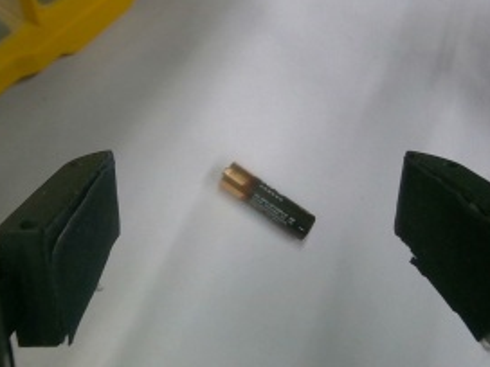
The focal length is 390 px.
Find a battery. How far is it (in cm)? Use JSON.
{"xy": [242, 184], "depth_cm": 18.9}
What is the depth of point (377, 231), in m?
0.208
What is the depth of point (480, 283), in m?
0.070
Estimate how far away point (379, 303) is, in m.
0.191
